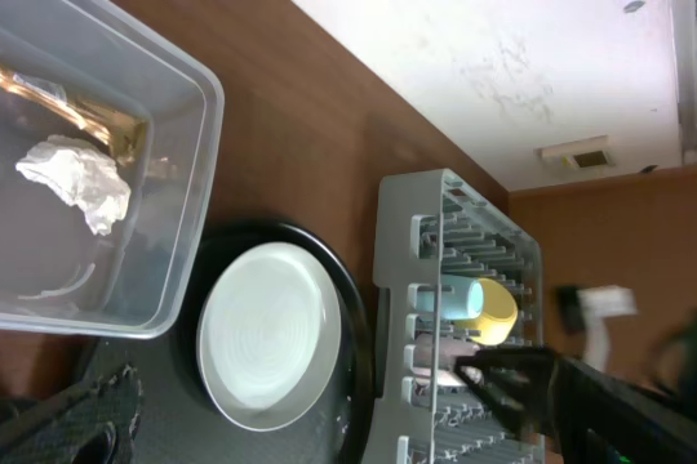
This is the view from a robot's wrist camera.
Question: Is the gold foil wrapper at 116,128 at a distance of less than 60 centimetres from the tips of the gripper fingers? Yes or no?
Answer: yes

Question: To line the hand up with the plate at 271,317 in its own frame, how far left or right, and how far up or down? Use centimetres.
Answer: 8.2 centimetres left and 20.6 centimetres down

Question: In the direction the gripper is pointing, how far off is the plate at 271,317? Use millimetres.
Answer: 291 millimetres

